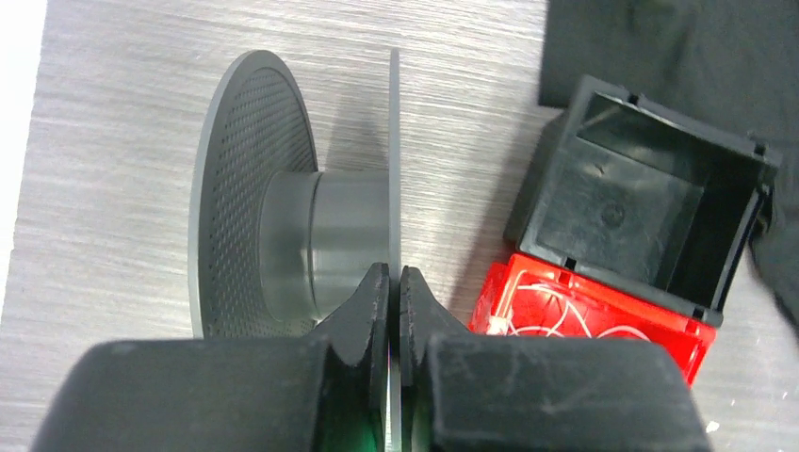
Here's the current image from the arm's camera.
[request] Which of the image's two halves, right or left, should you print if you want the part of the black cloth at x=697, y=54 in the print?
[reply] right
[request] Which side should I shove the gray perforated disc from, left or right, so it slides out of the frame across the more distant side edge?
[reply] left
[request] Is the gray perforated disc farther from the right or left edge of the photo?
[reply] right
